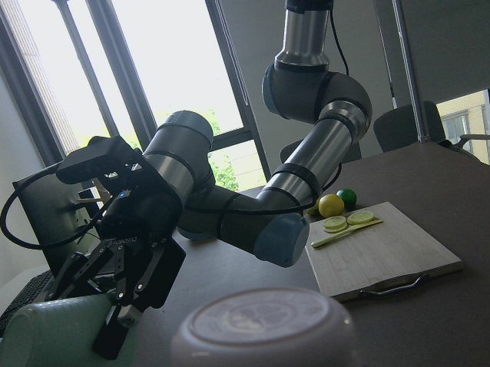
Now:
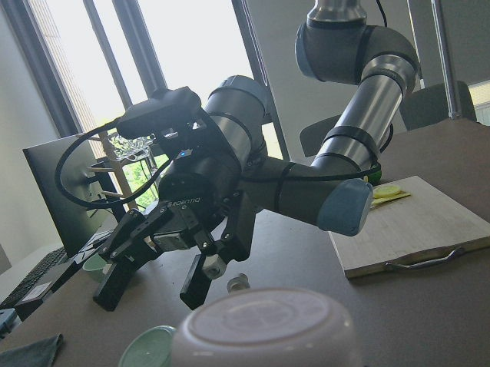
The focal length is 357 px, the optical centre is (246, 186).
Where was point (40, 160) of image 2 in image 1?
[29, 191]
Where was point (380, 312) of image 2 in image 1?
[355, 338]
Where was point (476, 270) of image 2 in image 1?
[438, 296]
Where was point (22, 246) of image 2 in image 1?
[3, 270]
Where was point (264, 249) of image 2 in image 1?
[249, 276]
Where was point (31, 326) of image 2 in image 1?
hidden
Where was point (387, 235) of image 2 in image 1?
[361, 262]
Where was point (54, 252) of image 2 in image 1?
[39, 276]
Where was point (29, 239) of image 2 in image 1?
[10, 262]
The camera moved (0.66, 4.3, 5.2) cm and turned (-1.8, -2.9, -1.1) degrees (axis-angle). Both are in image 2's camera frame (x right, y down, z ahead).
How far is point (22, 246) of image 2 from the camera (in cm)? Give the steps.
In image 1: (3, 270)
Lens distortion: small
Without the rotation = (3, 270) rotated by (1.8, 2.9, 1.1) degrees = (29, 251)
Parallax in x = 29 - 22 = 7 px, too small to triangulate
Estimated depth: about 234.7 cm
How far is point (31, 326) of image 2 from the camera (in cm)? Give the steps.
In image 1: hidden, so can't triangulate
Estimated depth: about 72.8 cm
